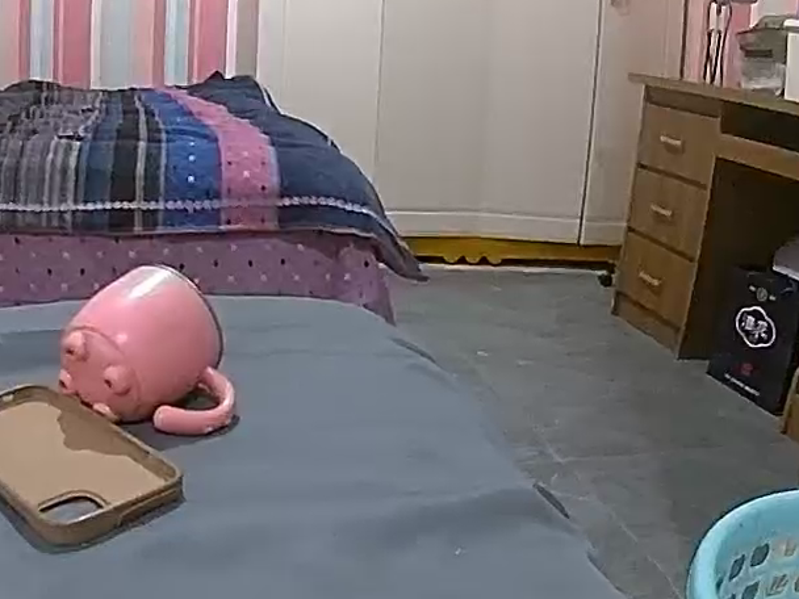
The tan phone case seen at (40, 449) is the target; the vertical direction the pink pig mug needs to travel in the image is down.
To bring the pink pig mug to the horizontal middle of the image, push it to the right.
